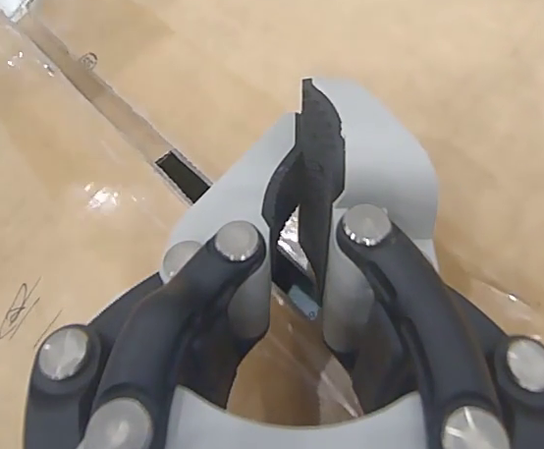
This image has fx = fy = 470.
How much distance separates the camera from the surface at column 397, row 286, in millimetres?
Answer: 78 millimetres
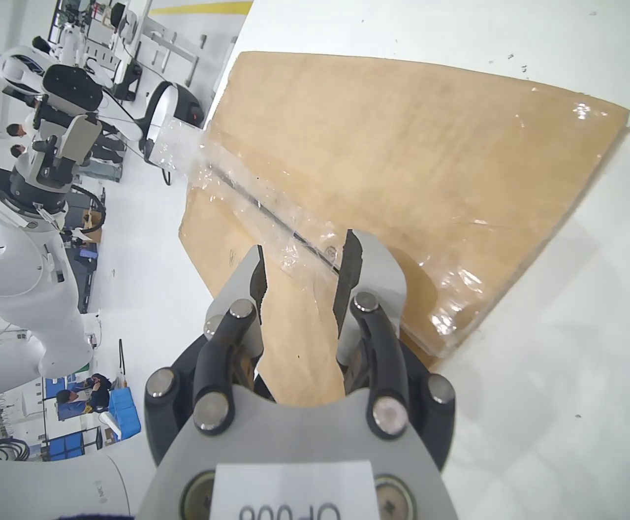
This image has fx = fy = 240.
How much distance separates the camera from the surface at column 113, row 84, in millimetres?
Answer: 3129 millimetres
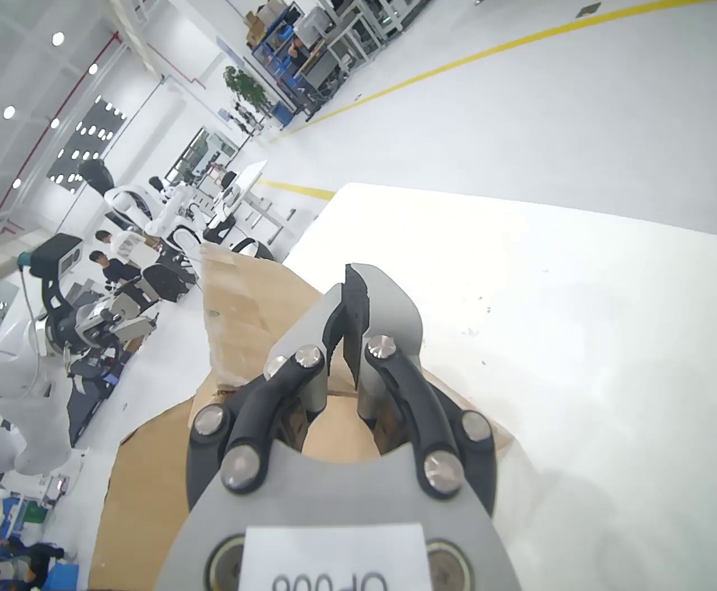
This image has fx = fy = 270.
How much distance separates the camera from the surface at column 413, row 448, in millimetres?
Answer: 62 millimetres
